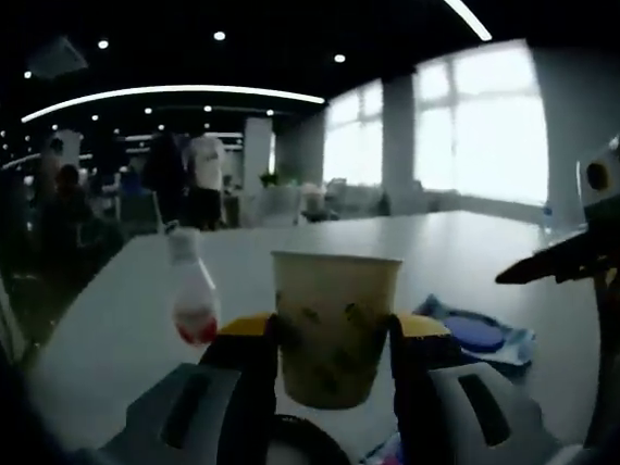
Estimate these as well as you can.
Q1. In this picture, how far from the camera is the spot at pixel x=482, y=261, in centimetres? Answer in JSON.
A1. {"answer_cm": 56.2}

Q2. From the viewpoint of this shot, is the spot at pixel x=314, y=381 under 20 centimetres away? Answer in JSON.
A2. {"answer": true}

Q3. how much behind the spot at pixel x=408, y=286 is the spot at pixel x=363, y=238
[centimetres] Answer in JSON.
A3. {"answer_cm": 41.4}

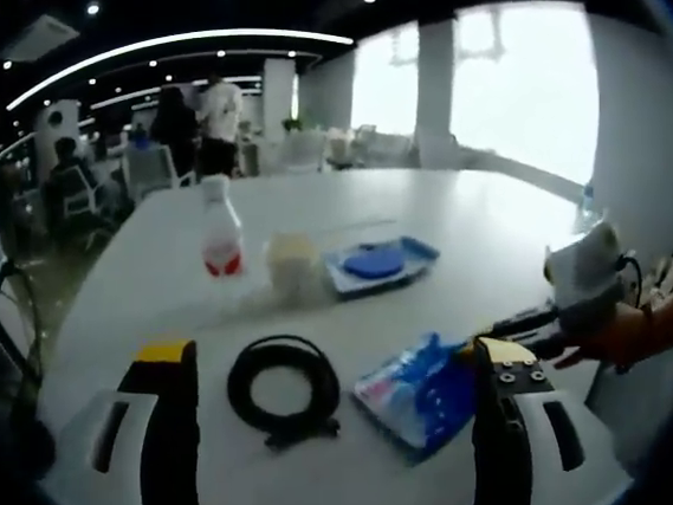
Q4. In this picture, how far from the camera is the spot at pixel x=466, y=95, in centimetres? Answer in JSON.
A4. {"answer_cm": 203.9}

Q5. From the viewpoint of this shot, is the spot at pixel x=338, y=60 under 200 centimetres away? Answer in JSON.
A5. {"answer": false}

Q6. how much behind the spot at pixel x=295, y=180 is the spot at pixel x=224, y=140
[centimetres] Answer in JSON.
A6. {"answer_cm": 120.4}

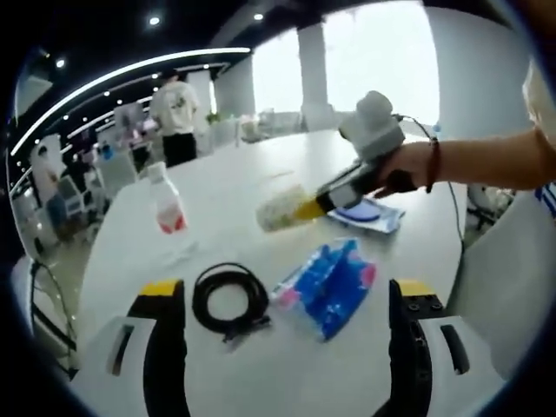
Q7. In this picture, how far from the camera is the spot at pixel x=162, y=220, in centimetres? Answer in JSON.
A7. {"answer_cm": 25.0}

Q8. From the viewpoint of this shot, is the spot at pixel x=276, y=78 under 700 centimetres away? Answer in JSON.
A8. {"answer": true}

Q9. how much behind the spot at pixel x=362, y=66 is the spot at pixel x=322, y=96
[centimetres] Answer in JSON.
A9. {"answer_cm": 75.2}

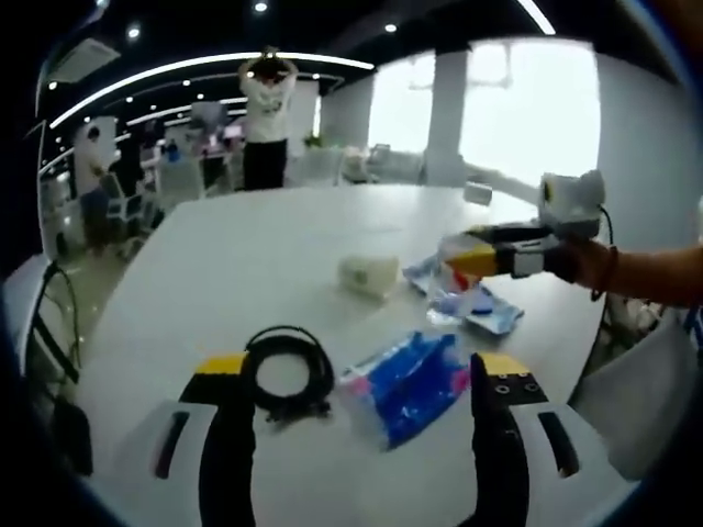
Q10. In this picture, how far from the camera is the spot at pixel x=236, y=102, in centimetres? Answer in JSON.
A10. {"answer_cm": 411.8}

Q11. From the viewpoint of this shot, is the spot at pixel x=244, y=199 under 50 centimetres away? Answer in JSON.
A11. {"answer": false}

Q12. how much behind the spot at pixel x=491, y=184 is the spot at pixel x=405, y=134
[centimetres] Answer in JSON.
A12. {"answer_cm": 117.1}

